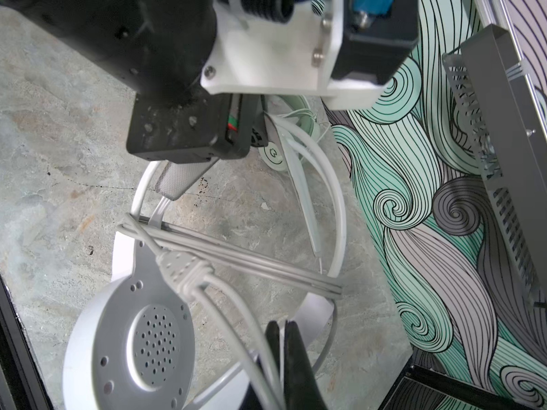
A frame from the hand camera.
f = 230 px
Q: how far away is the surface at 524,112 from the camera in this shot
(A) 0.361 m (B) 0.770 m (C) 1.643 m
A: (A) 0.361 m
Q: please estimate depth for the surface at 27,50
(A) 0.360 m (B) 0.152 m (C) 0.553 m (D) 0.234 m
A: (A) 0.360 m
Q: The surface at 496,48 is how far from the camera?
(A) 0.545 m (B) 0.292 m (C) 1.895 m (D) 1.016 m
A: (B) 0.292 m
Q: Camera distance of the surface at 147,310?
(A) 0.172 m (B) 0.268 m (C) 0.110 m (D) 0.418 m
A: (A) 0.172 m
